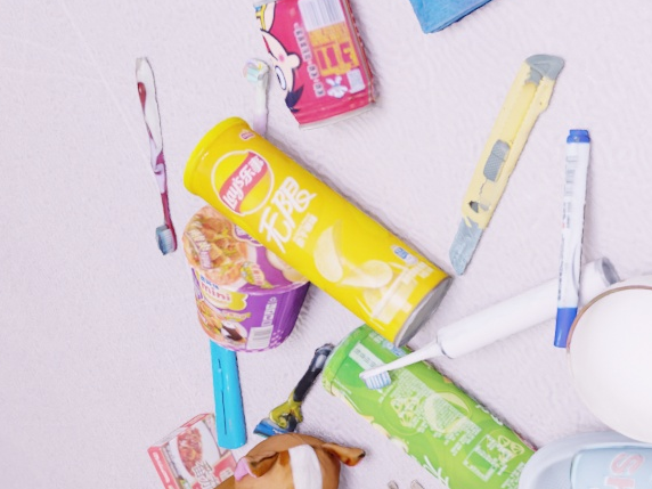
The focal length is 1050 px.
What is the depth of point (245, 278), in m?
0.823
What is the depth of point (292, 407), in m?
0.950
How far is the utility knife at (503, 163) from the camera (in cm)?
73.8
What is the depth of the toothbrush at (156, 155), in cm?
93.9
